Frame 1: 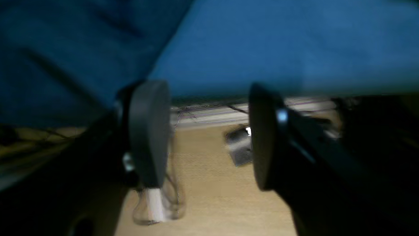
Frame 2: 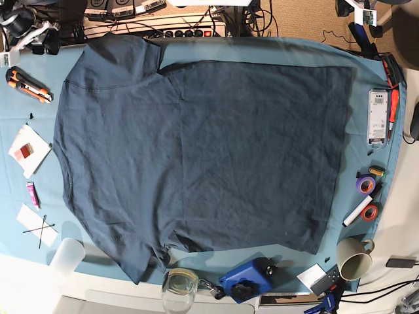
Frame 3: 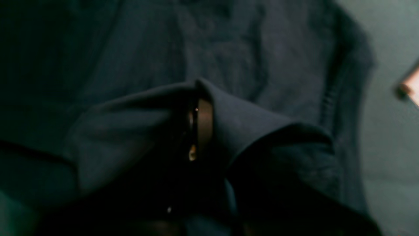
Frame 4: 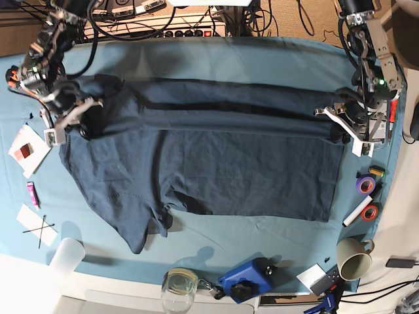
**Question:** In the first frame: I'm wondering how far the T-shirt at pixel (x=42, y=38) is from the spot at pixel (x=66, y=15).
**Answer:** roughly 0.028 metres

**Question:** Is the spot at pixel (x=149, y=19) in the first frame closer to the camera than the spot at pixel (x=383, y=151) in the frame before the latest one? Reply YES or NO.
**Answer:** NO

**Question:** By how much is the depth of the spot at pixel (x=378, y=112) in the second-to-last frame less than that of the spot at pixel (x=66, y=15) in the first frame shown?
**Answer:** 0.070 metres

